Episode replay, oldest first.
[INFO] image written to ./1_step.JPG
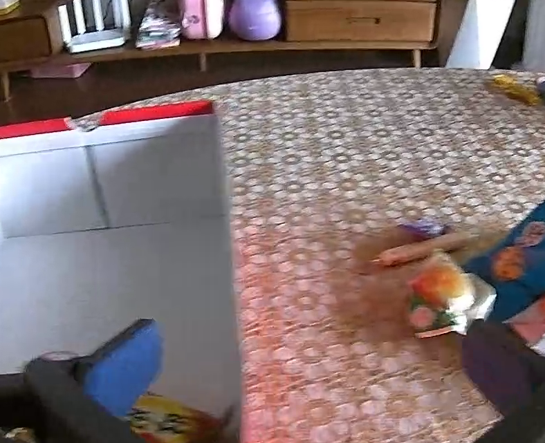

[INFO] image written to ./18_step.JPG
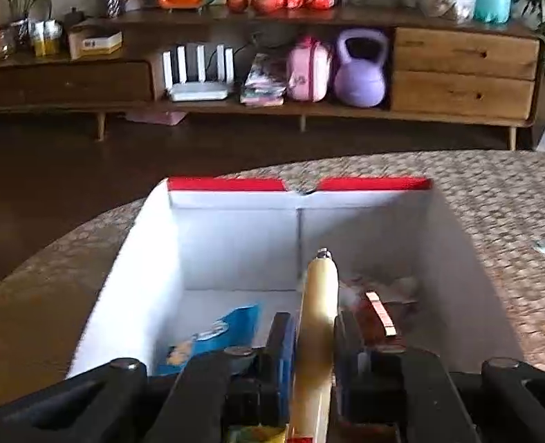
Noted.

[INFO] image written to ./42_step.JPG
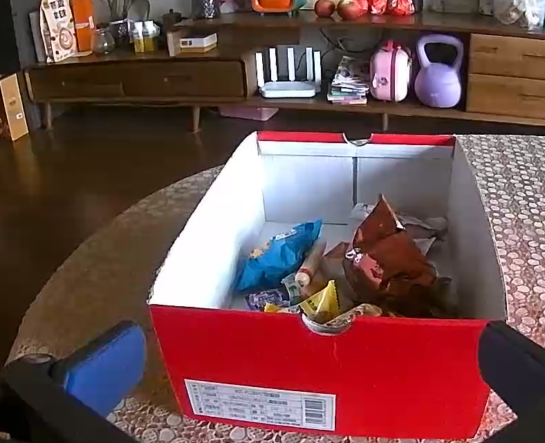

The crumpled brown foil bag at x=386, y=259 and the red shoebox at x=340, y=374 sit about 10.7 cm from each other.
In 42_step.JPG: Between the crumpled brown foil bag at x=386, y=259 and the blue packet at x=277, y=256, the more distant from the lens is the blue packet.
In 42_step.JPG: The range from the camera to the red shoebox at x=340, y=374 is 28.9 cm.
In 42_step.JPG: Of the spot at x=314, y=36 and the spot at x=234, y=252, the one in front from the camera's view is the spot at x=234, y=252.
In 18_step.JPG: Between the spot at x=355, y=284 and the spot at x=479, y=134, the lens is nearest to the spot at x=355, y=284.
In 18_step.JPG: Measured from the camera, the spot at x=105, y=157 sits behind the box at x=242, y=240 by 140.6 cm.
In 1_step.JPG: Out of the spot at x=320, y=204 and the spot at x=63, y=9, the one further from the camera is the spot at x=63, y=9.
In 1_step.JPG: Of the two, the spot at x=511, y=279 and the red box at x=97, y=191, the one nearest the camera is the spot at x=511, y=279.
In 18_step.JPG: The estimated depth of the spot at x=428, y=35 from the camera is 151.1 cm.
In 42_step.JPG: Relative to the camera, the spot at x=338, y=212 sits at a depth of 54.2 cm.
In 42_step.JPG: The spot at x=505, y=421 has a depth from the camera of 31.0 cm.
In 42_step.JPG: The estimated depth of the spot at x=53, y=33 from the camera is 213.9 cm.
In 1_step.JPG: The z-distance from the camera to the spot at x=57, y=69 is 185.1 cm.
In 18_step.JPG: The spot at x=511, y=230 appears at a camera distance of 49.5 cm.
